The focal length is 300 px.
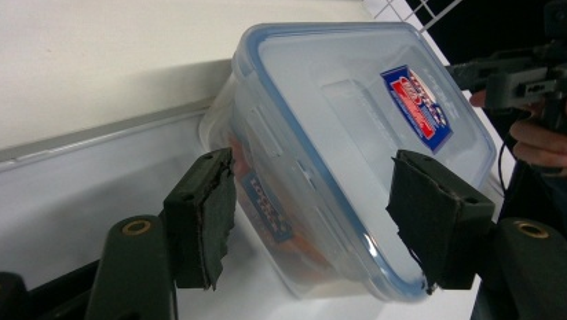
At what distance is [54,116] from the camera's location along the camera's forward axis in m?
0.115

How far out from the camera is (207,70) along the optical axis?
17.2 cm

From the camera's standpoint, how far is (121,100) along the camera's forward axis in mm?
134

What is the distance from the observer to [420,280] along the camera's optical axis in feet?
0.354

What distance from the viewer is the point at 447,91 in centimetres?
21.9

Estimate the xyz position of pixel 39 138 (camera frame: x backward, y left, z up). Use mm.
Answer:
(-109, 89, 8)

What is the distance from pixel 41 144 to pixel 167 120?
54mm

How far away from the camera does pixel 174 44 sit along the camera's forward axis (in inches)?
6.51

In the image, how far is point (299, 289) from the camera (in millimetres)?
155

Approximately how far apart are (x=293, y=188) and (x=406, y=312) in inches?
5.78

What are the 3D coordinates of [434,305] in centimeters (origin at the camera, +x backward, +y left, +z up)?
(-21.7, -11.1, -10.8)

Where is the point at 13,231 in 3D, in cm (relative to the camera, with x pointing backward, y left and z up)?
(-10.5, 9.5, -2.5)

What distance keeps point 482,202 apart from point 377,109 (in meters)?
0.094

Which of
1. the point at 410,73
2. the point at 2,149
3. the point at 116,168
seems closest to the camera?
the point at 2,149

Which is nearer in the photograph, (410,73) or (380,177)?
(380,177)

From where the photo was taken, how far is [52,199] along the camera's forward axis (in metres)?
0.115

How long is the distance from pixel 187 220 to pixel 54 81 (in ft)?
0.320

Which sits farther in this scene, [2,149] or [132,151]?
[132,151]

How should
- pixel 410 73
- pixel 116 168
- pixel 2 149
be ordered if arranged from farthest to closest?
pixel 410 73 > pixel 116 168 > pixel 2 149

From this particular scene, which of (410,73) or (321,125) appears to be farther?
(410,73)

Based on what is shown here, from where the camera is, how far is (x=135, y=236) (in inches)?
2.50

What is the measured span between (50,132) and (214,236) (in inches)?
3.21

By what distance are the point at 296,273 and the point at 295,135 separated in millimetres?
73
